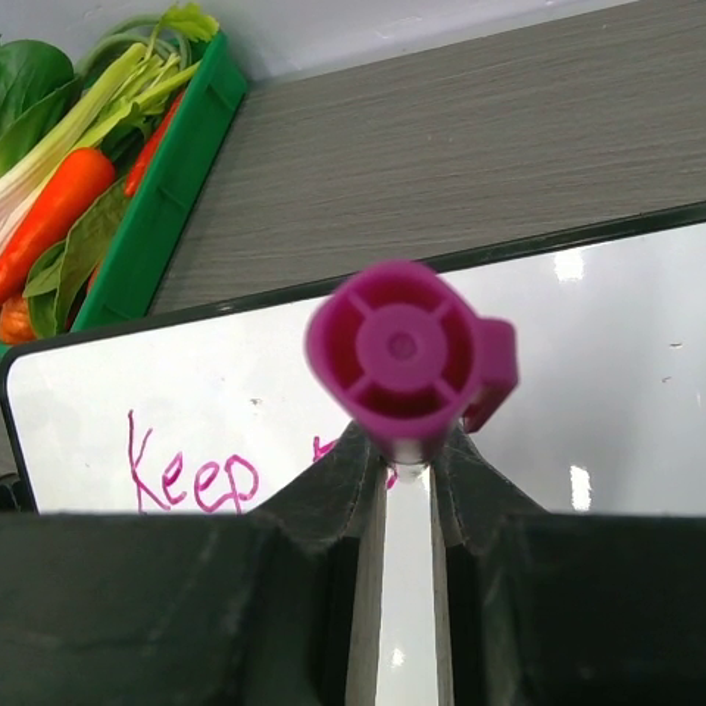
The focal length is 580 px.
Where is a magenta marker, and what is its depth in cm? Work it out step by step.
Pixel: (399, 349)
Opposite edges: (348, 411), (468, 306)
Size in pixels = √((468 − 348)² + (411 − 306)²) = 159 px
True size ≈ 1.6 cm
Distance = focal length × true size / size in pixels = 580 × 1.6 / 159 = 5.8 cm
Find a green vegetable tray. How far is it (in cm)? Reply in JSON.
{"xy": [141, 249], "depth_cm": 51.2}
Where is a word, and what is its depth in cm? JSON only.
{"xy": [209, 471], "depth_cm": 23.5}
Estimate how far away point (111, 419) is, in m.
0.252
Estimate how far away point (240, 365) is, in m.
0.219
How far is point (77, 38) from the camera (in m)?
0.643
